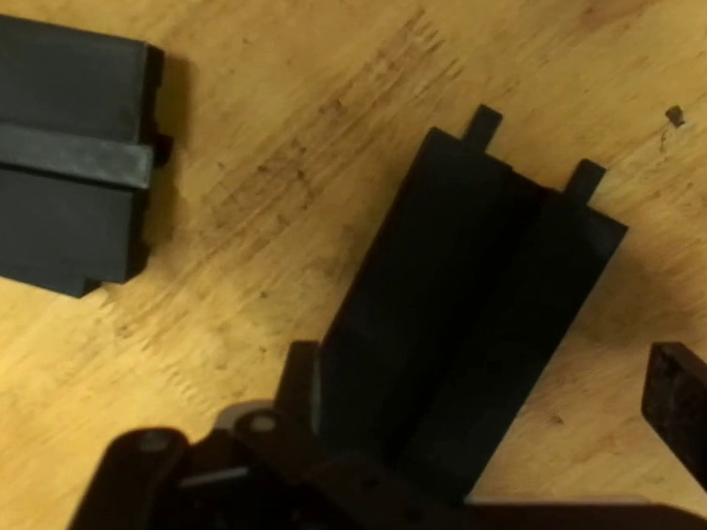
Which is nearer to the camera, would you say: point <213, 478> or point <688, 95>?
point <213, 478>
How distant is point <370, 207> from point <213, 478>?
99 mm
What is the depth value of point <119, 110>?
161 mm
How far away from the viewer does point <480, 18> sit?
172 mm
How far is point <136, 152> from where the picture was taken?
164 mm
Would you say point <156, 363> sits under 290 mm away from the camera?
yes
